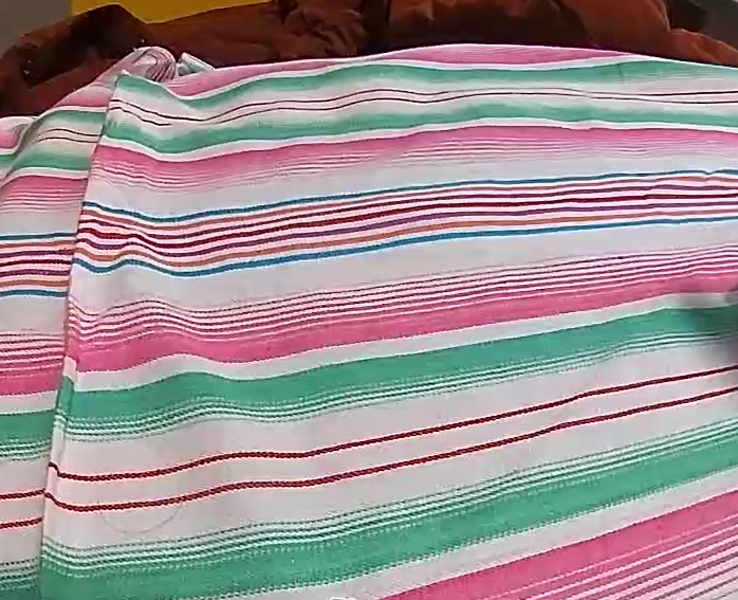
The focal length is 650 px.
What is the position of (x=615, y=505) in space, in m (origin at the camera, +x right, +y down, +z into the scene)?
(0.056, 0.046, 0.136)

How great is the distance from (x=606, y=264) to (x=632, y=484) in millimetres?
85

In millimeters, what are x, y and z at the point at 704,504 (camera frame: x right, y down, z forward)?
(80, 47, 136)

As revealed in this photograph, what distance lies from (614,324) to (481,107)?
0.138 meters

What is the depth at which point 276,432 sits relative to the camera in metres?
0.150

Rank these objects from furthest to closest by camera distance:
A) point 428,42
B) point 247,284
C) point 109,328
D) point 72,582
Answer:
1. point 428,42
2. point 247,284
3. point 109,328
4. point 72,582

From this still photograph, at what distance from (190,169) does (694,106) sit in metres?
0.248

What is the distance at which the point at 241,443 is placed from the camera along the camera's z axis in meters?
0.146

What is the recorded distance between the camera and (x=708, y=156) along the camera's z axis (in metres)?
0.267

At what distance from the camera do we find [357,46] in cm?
58.7

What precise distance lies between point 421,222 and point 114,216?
101mm

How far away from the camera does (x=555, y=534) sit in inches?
5.15

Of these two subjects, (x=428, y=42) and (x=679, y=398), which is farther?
(x=428, y=42)

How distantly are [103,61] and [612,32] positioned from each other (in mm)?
402

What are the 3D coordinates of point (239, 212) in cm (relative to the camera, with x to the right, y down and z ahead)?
(-4.4, -3.1, 21.9)

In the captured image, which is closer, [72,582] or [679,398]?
[72,582]

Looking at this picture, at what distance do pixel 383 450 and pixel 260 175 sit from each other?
0.419ft

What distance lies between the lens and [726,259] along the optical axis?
0.689 ft

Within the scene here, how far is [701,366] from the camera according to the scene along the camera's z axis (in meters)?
0.171

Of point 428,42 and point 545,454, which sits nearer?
point 545,454

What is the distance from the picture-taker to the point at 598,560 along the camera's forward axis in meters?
0.125

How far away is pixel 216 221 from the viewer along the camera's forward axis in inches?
8.43

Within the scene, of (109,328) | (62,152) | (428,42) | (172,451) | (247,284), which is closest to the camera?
(172,451)
